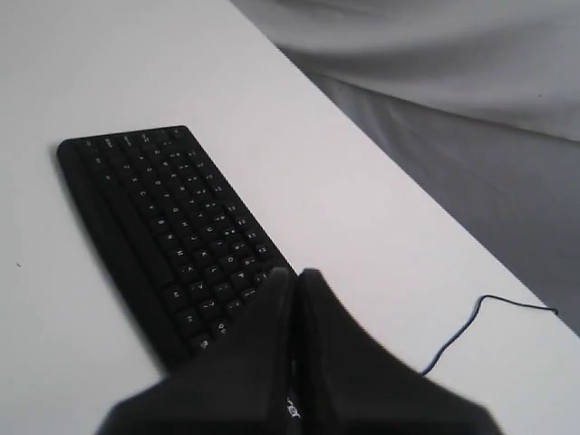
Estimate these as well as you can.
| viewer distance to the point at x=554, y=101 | 940 millimetres |
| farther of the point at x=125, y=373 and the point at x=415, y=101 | the point at x=415, y=101 |
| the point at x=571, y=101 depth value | 921 millimetres |
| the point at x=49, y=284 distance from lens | 351 millimetres |
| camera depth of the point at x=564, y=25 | 883 millimetres |
